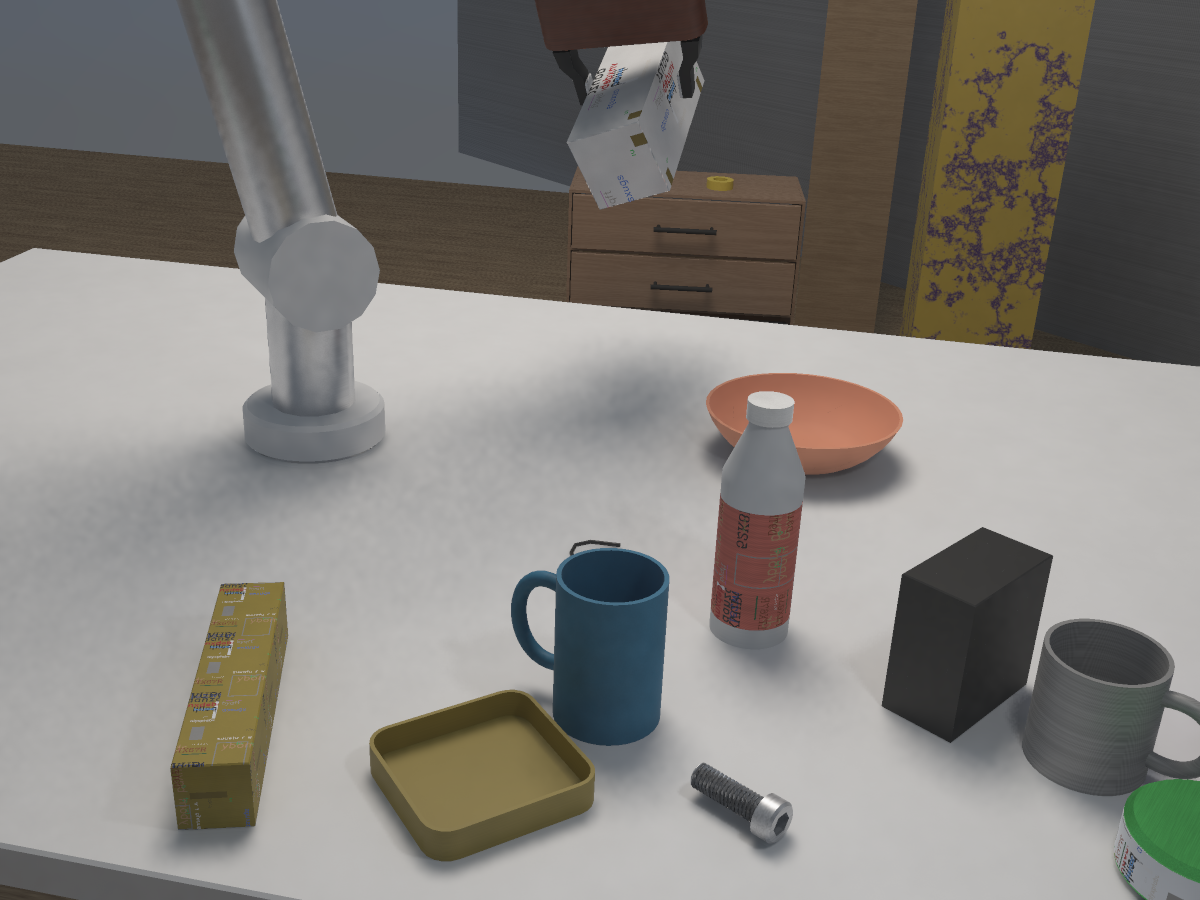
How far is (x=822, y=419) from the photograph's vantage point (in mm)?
1218

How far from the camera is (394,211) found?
16.814ft

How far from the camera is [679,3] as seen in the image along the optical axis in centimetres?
110.9

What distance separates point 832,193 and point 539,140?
242.9 cm

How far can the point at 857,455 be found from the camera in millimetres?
1094

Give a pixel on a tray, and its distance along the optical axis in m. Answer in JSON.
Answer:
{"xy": [480, 773], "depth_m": 0.749}

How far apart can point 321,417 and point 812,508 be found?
42.9cm

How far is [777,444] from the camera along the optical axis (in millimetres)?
833

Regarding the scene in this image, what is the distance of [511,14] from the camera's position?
18.464 feet

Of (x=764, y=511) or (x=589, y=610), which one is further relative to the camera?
(x=764, y=511)

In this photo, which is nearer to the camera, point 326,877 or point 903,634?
point 326,877

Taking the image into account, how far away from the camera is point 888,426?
116.0 cm

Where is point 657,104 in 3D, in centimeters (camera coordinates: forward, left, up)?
(115.7, -5.1, 30.9)

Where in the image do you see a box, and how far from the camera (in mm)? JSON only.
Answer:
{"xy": [231, 709], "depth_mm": 729}

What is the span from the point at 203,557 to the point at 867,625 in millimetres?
491

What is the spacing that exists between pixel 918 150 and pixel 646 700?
12.448ft

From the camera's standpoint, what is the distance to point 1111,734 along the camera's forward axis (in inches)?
29.04

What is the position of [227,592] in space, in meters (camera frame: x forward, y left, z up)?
(0.843, 0.242, -0.093)
